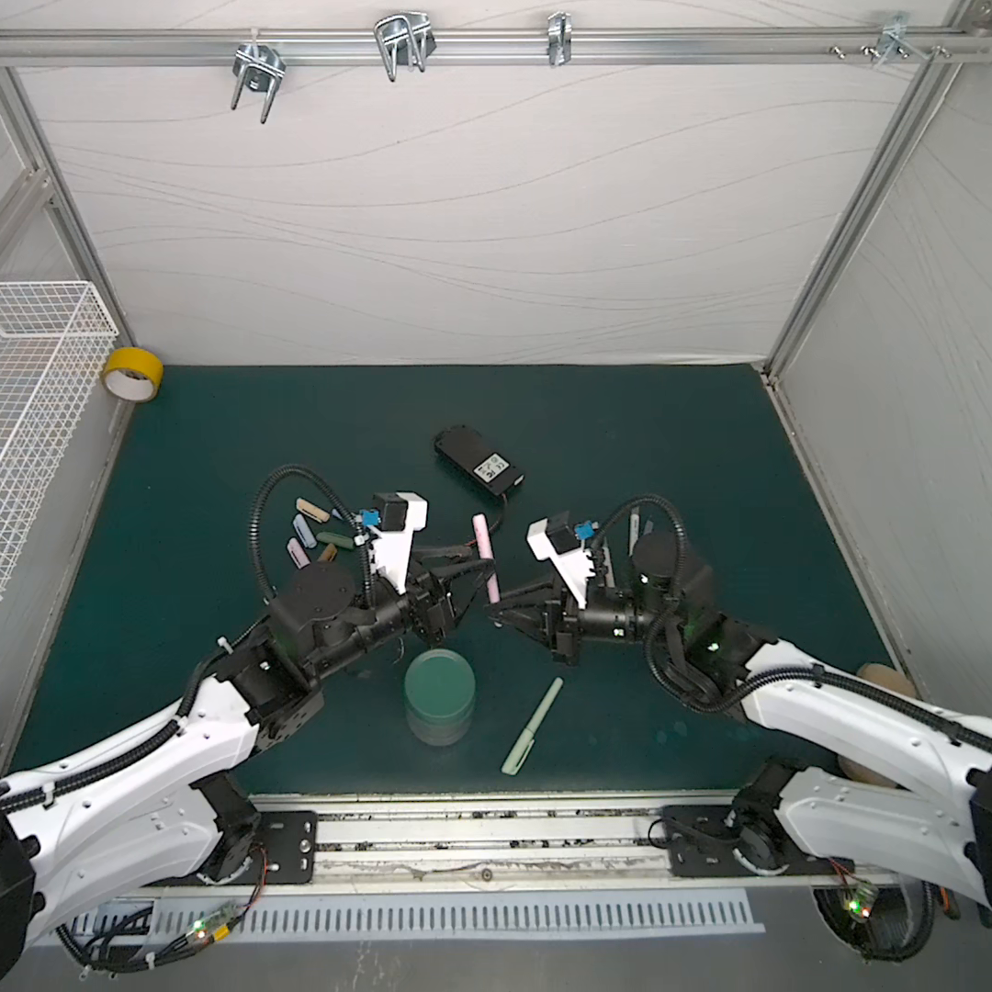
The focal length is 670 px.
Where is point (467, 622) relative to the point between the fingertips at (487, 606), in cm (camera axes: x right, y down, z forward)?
-2.5, -0.3, -7.1
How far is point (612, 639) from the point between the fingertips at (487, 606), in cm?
13.6
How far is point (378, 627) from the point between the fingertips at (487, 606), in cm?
14.9
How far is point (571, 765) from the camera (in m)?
0.813
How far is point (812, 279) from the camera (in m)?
1.121
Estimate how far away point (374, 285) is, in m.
1.128
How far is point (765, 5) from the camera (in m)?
0.816
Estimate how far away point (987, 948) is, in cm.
70.0
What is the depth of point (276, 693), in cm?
58.3
